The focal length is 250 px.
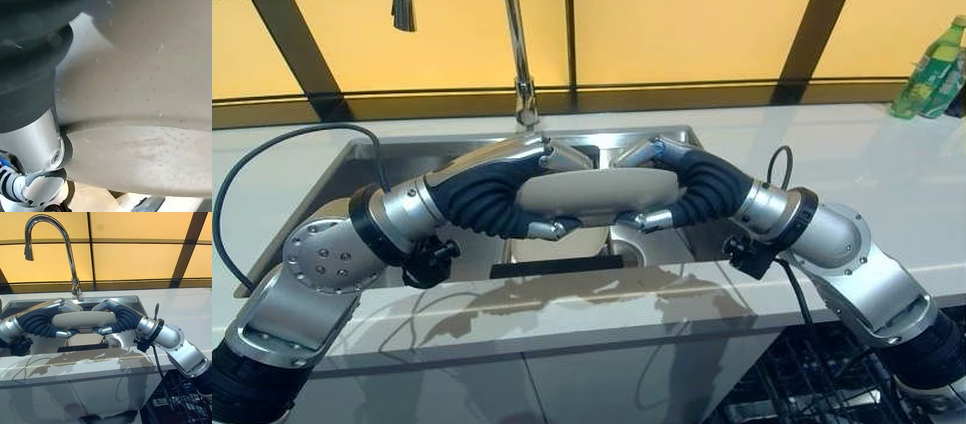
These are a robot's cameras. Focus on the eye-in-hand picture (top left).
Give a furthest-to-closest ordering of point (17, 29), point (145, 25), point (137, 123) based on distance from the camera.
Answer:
point (137, 123), point (145, 25), point (17, 29)

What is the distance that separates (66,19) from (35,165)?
90mm

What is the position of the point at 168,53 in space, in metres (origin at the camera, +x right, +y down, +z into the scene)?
(0.026, -0.022, 0.104)

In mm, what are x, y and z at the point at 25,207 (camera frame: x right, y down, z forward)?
(-99, 125, 312)

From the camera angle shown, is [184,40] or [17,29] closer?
[17,29]

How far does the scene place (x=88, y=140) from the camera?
0.17m

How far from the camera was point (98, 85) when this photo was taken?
0.394 ft

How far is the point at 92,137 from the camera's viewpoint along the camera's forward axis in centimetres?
16.4

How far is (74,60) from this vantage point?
0.376 ft

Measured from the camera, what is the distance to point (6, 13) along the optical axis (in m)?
0.06

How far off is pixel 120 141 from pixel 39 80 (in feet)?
0.33

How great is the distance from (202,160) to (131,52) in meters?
0.11

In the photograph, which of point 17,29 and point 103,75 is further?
point 103,75

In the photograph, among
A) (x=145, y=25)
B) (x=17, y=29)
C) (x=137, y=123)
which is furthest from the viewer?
(x=137, y=123)

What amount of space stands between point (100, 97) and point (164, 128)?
0.04m

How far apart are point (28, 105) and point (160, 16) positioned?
2.32 inches

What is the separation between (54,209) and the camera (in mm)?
319

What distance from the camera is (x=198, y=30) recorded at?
9.7cm

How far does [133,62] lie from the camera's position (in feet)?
0.36

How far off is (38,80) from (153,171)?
15.7 cm

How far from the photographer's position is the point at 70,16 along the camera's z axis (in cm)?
6.6

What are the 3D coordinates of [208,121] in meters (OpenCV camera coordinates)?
(0.050, 0.008, 0.121)

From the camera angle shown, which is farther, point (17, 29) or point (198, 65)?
point (198, 65)
